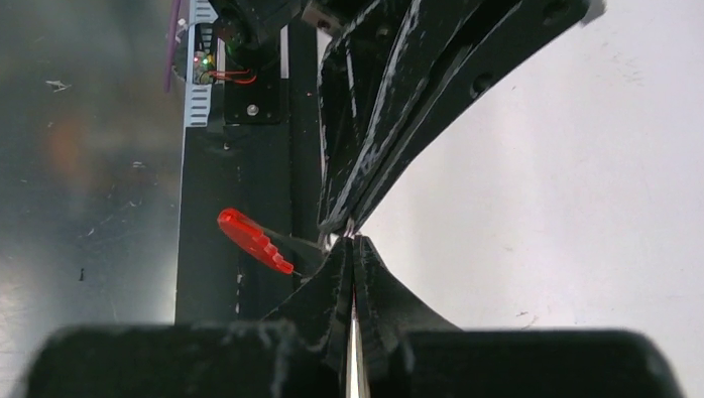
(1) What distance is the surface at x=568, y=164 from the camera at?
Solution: 58.0 cm
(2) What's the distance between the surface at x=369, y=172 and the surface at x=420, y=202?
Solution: 38.3 cm
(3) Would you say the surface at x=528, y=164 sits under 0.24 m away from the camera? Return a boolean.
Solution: false
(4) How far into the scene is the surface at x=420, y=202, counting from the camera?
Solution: 54.1 cm
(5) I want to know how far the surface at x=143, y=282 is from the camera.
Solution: 47.7 cm
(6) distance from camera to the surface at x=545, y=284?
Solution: 53.4 cm
